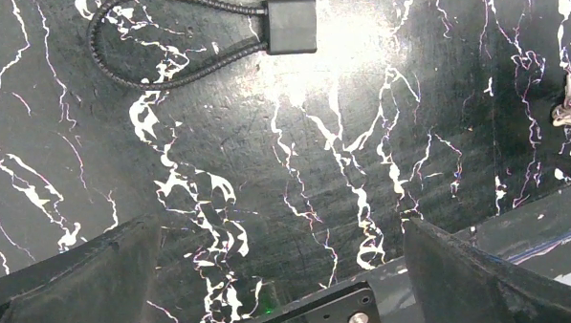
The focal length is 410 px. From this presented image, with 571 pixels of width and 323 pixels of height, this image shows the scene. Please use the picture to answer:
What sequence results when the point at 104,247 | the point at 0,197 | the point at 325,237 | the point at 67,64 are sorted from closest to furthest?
the point at 104,247
the point at 67,64
the point at 0,197
the point at 325,237

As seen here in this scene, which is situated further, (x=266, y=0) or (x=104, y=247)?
(x=266, y=0)

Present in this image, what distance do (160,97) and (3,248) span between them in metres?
0.157

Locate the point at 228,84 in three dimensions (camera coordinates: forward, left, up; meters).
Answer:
(0.280, 0.038, 0.052)

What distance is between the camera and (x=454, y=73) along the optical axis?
0.319 m

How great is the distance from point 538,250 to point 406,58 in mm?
274

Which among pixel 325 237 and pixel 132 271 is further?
pixel 325 237

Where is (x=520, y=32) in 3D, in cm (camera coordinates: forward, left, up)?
(31.8, -18.1, 9.9)

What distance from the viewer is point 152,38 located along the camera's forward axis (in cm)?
25.7

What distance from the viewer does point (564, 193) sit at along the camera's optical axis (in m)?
0.406

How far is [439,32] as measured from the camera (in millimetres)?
302

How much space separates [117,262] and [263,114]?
0.193m

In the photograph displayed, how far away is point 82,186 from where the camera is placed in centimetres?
28.3

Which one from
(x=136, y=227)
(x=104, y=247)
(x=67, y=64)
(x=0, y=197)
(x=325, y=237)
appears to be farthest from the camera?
(x=325, y=237)

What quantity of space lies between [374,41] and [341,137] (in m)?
0.073

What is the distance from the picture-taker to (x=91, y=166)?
0.280 metres

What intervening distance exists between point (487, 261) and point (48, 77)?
0.845ft

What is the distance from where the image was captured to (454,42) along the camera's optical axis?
308mm

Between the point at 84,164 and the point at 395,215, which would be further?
the point at 395,215

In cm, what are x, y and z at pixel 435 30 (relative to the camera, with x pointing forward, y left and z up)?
(30.1, -10.9, 9.5)

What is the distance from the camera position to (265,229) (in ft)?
1.096

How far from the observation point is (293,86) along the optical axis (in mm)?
291

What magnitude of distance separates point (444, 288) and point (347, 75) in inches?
8.26
